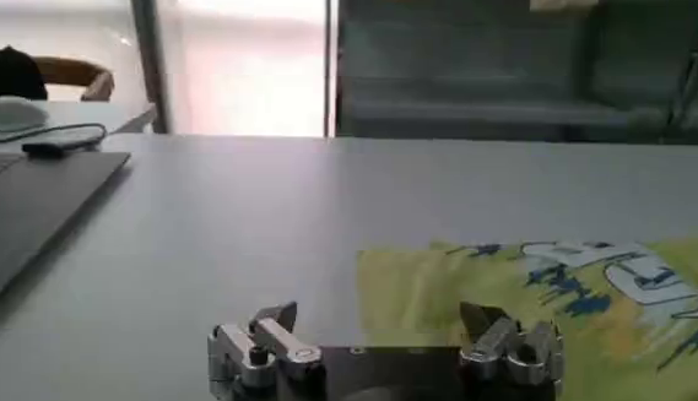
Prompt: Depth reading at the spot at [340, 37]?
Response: about 0.962 metres

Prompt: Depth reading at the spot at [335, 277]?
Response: about 0.291 metres

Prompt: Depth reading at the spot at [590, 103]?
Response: about 1.325 metres

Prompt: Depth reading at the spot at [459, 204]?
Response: about 0.415 metres

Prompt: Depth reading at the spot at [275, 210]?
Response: about 0.386 metres

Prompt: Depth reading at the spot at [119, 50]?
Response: about 1.603 metres

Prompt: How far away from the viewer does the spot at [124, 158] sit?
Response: about 0.458 metres

